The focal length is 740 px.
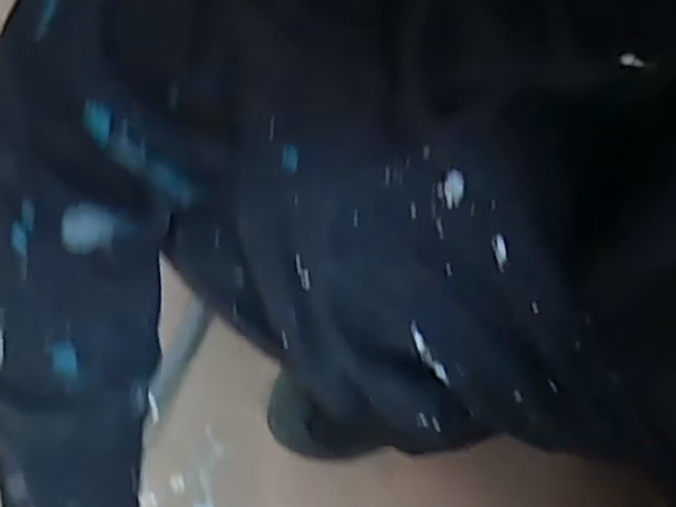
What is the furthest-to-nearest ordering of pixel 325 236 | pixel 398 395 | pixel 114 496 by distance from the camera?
pixel 114 496 > pixel 398 395 > pixel 325 236

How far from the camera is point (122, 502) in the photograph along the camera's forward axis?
330 millimetres

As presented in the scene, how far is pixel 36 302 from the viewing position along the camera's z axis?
0.905 feet

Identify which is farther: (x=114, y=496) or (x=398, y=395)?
(x=114, y=496)

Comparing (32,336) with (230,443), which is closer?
(32,336)

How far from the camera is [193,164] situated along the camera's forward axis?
23.2cm

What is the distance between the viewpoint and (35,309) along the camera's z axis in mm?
278

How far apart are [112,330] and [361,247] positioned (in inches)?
4.32

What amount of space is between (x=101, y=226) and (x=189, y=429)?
17.02 inches

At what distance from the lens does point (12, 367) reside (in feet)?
0.948

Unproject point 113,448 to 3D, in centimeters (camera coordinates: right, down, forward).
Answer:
(-9.9, 8.6, 31.9)

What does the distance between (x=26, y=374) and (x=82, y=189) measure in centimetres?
9.1

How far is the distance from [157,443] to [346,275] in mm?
442

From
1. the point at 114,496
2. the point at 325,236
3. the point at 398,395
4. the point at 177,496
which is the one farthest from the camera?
the point at 177,496

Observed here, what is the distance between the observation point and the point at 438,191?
0.896 ft

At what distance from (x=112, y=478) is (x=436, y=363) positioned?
15.1 cm

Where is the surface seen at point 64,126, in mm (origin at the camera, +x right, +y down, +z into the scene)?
(-91, -42, 236)

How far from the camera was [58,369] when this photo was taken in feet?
0.946

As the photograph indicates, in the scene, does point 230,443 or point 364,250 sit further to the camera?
point 230,443

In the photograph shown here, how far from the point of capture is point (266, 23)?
203mm

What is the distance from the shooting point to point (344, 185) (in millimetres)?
258

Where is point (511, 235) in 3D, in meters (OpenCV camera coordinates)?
(0.066, -0.007, 0.295)

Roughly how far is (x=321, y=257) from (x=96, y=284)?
0.089 metres
